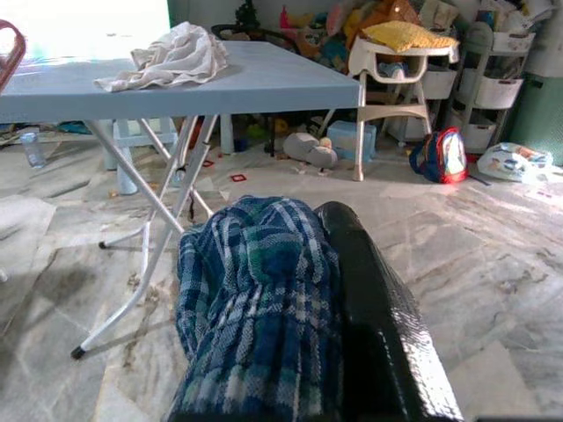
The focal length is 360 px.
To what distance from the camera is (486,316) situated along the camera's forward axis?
1150mm

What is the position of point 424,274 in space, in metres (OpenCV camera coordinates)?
(0.529, 0.248, 1.312)

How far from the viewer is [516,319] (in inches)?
45.05

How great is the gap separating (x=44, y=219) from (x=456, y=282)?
1699 mm

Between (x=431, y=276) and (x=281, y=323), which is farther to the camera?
(x=431, y=276)

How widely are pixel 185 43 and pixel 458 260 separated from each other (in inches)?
49.29

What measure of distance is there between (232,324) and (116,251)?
1.465 metres

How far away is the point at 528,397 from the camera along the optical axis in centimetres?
92.0

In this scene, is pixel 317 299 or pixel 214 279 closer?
pixel 317 299

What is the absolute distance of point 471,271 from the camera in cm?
133.8

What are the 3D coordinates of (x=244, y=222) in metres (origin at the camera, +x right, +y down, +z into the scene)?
(-0.008, 0.004, 0.082)

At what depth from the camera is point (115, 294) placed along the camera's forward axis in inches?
46.69

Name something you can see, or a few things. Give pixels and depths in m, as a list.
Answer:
- plaid cloth (254, 325): 0.061 m

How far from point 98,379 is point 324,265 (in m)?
1.082

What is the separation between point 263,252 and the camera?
0.071 metres

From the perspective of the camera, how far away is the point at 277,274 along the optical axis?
0.221ft

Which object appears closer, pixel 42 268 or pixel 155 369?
pixel 155 369

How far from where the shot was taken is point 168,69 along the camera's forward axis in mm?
611
